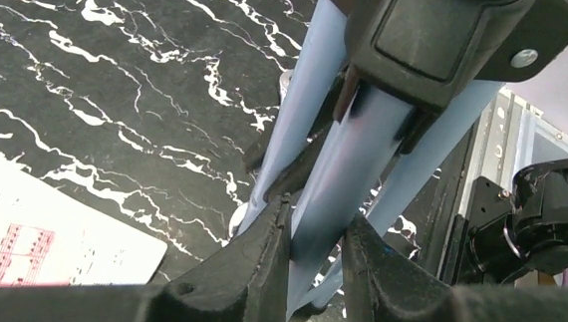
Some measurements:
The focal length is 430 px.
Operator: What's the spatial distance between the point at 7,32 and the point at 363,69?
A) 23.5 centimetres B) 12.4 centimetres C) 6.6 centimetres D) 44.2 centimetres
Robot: D
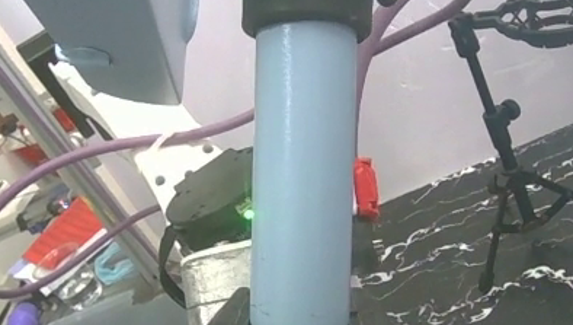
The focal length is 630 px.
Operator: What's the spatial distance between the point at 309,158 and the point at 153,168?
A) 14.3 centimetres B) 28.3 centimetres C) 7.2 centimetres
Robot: B
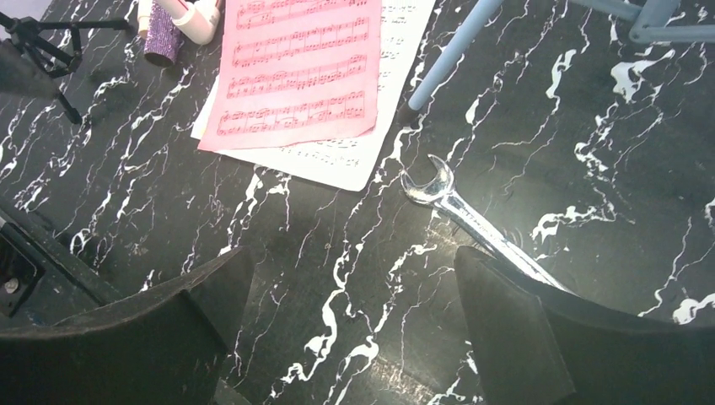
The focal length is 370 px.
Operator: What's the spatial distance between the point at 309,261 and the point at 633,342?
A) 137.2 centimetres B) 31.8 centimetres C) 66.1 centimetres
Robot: B
